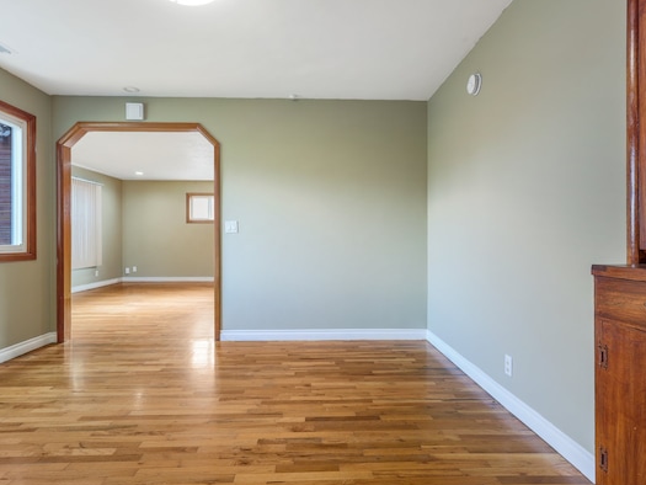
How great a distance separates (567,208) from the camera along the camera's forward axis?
5.33ft

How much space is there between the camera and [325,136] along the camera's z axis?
3559 mm

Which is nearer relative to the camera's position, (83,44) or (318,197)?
(83,44)

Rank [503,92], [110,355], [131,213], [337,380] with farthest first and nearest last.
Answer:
[131,213] > [110,355] > [337,380] > [503,92]

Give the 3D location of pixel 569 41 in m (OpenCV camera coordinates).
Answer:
(1.10, -0.90, 1.62)

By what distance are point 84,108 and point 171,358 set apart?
99.3 inches

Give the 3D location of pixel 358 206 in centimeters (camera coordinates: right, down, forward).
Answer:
(35, -36, 359)

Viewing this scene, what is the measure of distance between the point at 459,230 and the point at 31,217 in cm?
371

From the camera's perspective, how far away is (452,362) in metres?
2.92

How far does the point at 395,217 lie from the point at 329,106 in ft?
4.17

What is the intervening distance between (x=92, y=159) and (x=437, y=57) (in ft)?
19.7

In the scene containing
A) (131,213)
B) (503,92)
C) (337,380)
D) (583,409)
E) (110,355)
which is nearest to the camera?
(583,409)

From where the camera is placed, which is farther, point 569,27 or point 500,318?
point 500,318

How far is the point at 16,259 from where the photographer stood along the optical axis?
10.1ft

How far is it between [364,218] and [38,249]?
307 centimetres

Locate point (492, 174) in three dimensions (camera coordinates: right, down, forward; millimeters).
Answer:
(1076, -433, 2287)

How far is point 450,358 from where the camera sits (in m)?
2.97

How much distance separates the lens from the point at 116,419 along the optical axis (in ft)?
6.65

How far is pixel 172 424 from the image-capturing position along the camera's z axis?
1.97 metres

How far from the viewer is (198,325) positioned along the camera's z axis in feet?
13.9

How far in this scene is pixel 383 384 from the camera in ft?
8.17

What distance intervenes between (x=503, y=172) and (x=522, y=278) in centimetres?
64

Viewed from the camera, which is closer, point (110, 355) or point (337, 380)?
point (337, 380)
